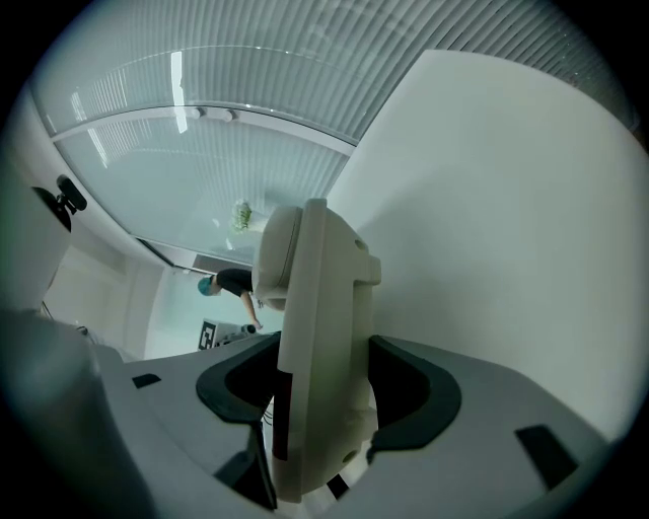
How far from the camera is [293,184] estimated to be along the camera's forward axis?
1.680 ft

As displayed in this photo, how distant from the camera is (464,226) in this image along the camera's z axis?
9.0 cm

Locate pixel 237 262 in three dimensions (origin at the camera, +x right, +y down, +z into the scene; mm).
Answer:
(-703, 33, 1139)

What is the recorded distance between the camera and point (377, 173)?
22.0cm

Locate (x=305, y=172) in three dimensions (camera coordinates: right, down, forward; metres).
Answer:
(-0.064, -0.281, 0.466)

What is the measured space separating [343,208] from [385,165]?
144mm

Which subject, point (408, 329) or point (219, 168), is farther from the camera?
point (219, 168)

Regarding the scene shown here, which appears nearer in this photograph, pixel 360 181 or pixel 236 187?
pixel 360 181

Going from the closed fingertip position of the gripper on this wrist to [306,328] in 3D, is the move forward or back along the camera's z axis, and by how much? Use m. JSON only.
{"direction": "back", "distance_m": 0.038}

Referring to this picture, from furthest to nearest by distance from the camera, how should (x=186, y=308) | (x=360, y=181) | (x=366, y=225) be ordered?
(x=186, y=308)
(x=360, y=181)
(x=366, y=225)

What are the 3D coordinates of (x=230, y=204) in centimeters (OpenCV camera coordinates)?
(-41.6, -23.7, 59.4)

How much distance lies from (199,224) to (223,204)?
0.295 meters

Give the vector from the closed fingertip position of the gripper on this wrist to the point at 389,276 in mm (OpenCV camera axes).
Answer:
(79, -33, 56)

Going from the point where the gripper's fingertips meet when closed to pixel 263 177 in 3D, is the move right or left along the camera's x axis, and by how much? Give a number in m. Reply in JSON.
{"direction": "left", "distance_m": 0.210}

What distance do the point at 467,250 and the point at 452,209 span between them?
0.038 metres

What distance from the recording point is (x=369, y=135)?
0.263 m

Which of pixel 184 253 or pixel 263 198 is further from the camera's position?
pixel 184 253

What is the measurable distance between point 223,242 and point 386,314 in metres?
1.045

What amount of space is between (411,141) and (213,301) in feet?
7.144

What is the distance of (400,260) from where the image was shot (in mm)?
152

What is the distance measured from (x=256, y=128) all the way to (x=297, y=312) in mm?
494

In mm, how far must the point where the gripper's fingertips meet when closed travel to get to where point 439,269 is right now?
109

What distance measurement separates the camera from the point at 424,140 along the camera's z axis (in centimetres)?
13.1

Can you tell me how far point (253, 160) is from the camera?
41.9 cm

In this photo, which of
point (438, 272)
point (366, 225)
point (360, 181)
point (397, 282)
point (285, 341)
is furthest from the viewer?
point (360, 181)

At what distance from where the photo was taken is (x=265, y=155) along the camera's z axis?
16.02 inches

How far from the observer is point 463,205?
9.2 centimetres
